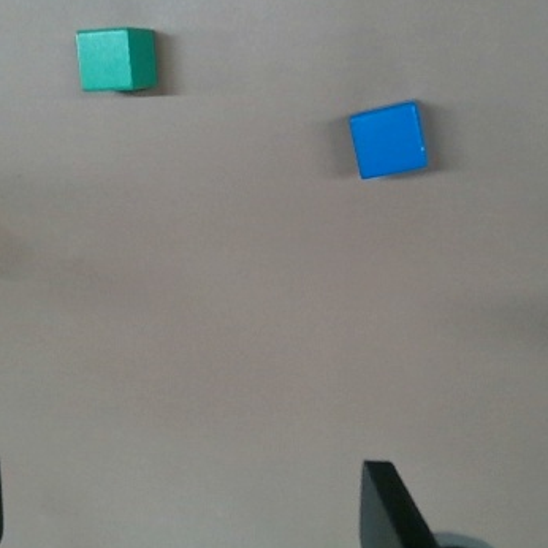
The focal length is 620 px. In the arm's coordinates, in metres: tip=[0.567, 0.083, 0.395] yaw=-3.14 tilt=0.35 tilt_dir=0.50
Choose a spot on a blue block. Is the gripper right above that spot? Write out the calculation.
Blue block: pixel (388, 138)
Going straight down, the gripper lands at: (353, 197)
Offset right in the image ≈ 0.029 m
Offset up in the image ≈ 0.055 m
Image right, in the arm's axes = (cos(yaw), sin(yaw)) = (cos(-3.14), sin(-3.14)) = (-1.000, -0.002)
Image up, in the arm's axes = (-sin(yaw), cos(yaw)) = (0.002, -1.000)
Move = offset right × image right + offset up × image up = 0.029 × (-1.000, -0.002) + 0.055 × (0.002, -1.000) = (-0.029, -0.055) m
Target = tip + move = (0.567, 0.083) + (-0.029, -0.055) = (0.538, 0.028) m
Distance to move = √((-0.029)² + (-0.055)²) = 0.062 m
Lined up (within 0.02 m)? 0.062 ≥ 0.02, so no
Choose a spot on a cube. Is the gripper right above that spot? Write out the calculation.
Cube: pixel (117, 54)
Going straight down, the gripper lands at: (353, 197)
Offset right in the image ≈ -0.187 m
Offset up in the image ≈ 0.118 m
Image right, in the arm's axes = (cos(yaw), sin(yaw)) = (cos(-3.14), sin(-3.14)) = (-1.000, -0.002)
Image up, in the arm's axes = (-sin(yaw), cos(yaw)) = (0.002, -1.000)
Move = offset right × image right + offset up × image up = -0.187 × (-1.000, -0.002) + 0.118 × (0.002, -1.000) = (0.187, -0.118) m
Target = tip + move = (0.567, 0.083) + (0.187, -0.118) = (0.754, -0.035) m
Distance to move = √(0.187² + (-0.118)²) = 0.221 m
Lined up (within 0.02 m)? 0.221 ≥ 0.02, so no
